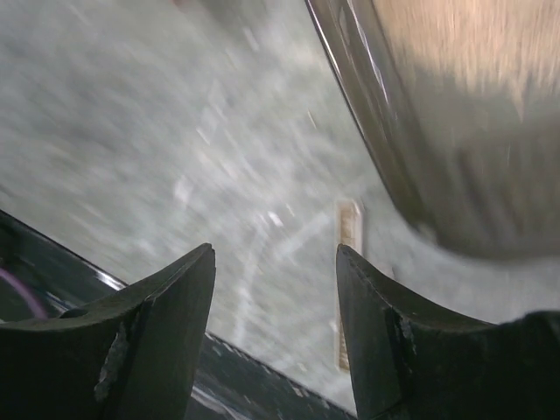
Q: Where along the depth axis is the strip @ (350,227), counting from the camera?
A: Depth: 273 mm.
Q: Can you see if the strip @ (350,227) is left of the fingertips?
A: Nope
